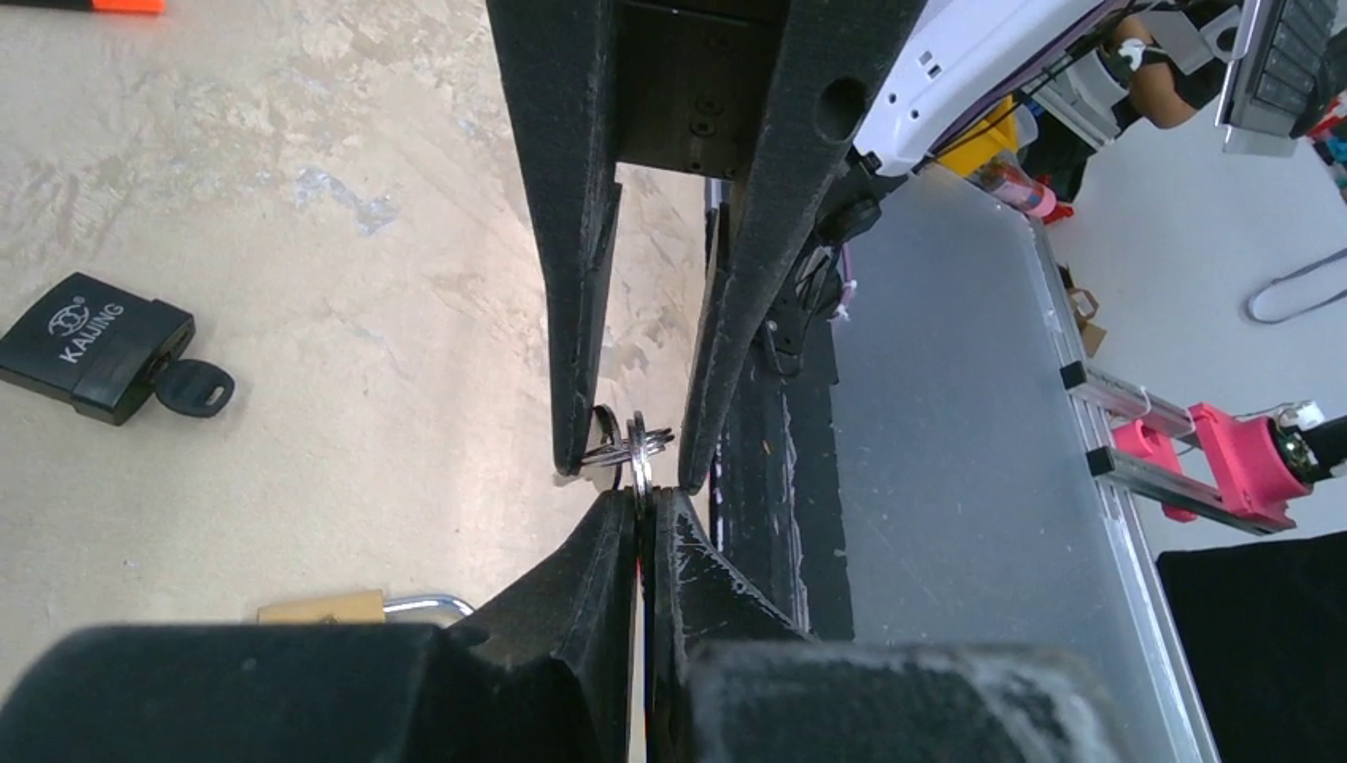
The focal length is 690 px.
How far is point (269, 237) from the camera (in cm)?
37.3
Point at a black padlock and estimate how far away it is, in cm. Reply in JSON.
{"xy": [96, 342], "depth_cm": 28.6}
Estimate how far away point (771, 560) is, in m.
0.465
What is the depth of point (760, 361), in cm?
53.9
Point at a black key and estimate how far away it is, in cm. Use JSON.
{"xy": [194, 385], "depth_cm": 30.7}
